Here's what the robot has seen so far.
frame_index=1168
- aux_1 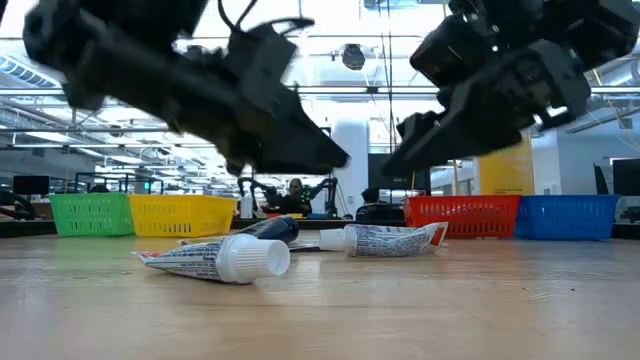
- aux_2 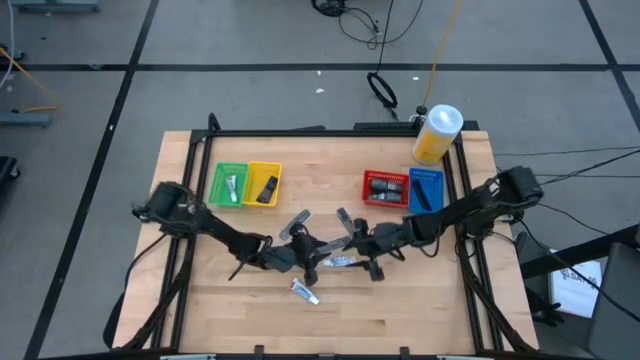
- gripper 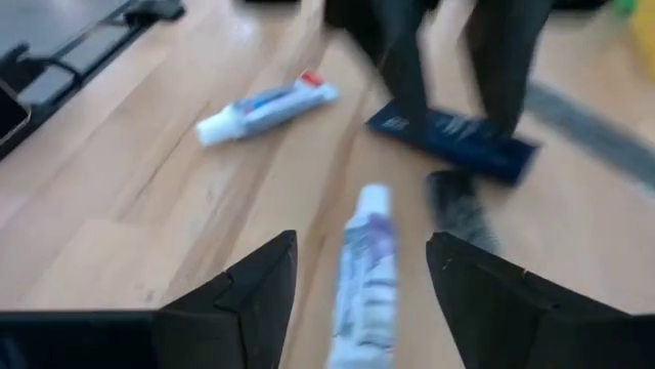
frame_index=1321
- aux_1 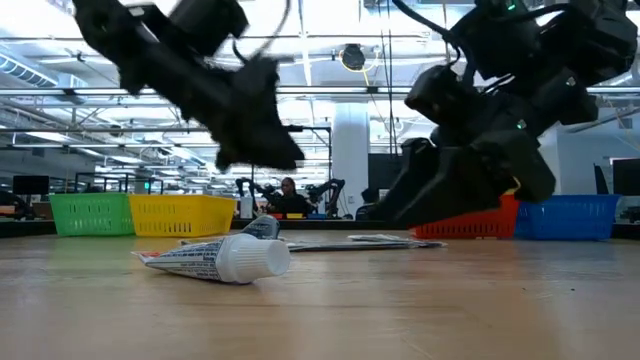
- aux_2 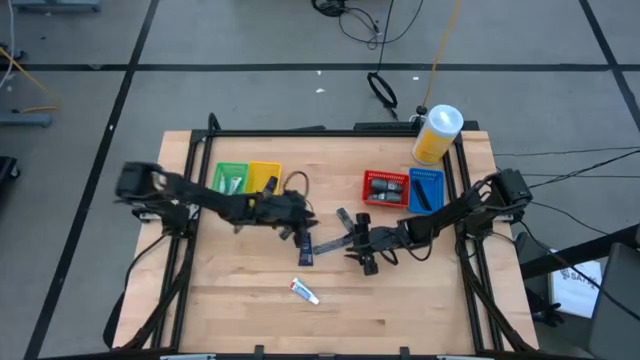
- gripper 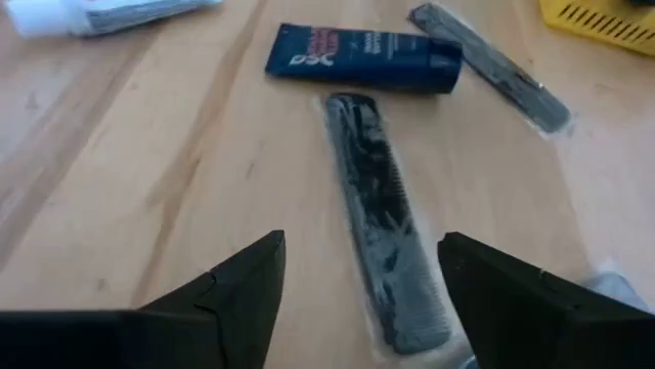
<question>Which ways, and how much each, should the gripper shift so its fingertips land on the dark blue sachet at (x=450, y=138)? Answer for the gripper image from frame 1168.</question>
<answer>The dark blue sachet at (x=450, y=138) is 0.062 meters right, 0.013 meters up and 0.101 meters forward.</answer>
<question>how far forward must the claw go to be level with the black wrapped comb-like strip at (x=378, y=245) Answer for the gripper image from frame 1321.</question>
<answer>The black wrapped comb-like strip at (x=378, y=245) is 0.028 meters ahead.</answer>
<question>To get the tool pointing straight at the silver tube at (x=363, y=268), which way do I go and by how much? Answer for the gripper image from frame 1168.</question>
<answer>Jog 0.005 meters right and 0.029 meters down.</answer>
